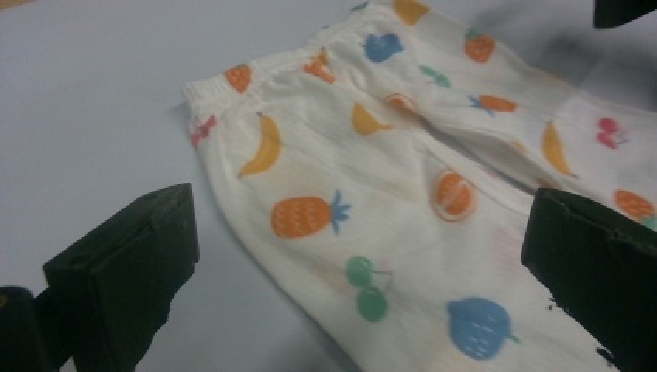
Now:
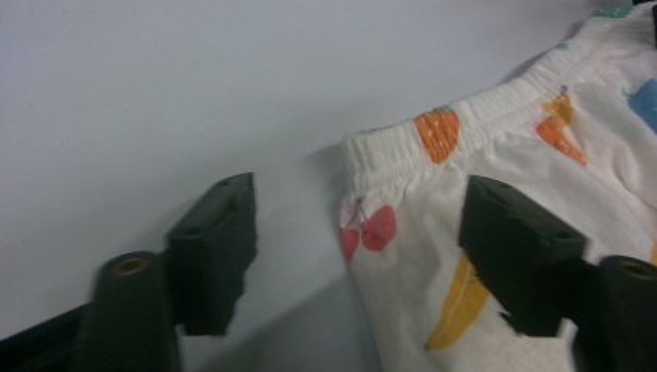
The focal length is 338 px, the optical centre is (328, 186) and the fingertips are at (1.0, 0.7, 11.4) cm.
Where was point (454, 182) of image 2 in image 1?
[253, 100]
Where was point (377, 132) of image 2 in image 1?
[199, 80]
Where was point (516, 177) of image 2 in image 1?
[288, 91]
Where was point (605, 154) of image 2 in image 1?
[343, 74]
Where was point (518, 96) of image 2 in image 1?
[291, 55]
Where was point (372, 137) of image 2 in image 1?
[197, 82]
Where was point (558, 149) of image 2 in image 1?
[316, 76]
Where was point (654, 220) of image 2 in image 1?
[378, 103]
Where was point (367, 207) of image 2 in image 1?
[201, 119]
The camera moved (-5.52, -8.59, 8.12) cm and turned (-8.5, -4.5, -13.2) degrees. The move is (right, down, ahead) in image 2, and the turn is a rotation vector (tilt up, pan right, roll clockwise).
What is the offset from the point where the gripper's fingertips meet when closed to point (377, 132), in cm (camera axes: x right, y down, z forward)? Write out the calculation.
Same point in image 1: (199, 80)
Lens distortion: small
Corrected for the turn = (199, 80) rotated by (8.5, 4.5, 13.2) degrees = (255, 0)
Shift in y = 0 - 132 = -132 px
Pixels from centre = 0 - 186 = -186 px
Depth = (focal length × move down - pixels from centre × move ahead) / shift = (338 × (-8.59) - (-186) × 8.12) / (-132) = (-2903.42 - (-1510.32)) / (-132) = -1393.1 / (-132) = 10.6 cm
Right of the camera = (x - centre x) × depth / focal length = (377 - 328) × 10.6 / 338 = 1.5 cm
Down from the camera = (y - centre y) × depth / focal length = (132 - 186) × 10.6 / 338 = -1.7 cm
Offset = (right, down, depth) - fingertips = (1.5, -1.7, 10.6) - (1.0, 0.7, 11.4) = (0.5, -2.4, -0.8) cm
If I closed now, would that point be between the fingertips? no
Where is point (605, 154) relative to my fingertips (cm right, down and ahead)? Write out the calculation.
Same point in image 1: (343, 74)
Lens distortion: small
Corrected for the turn = (343, 74) rotated by (8.5, 4.5, 13.2) degrees = (405, 24)
Shift in x = 405 - 605 = -200 px
Pixels from centre = 405 - 328 = 77 px
Depth = (focal length × move right - pixels from centre × move ahead) / shift = (338 × (-5.52) - 77 × 8.12) / (-200) = (-1865.76 - 625.24) / (-200) = -2491 / (-200) = 12.5 cm
Right of the camera ≈ 10.4 cm
Down from the camera ≈ -1.2 cm
Offset = (right, down, depth) - fingertips = (10.4, -1.2, 12.5) - (1.0, 0.7, 11.4) = (9.4, -1.9, 1.1) cm
If I closed now, would that point be between the fingertips? no
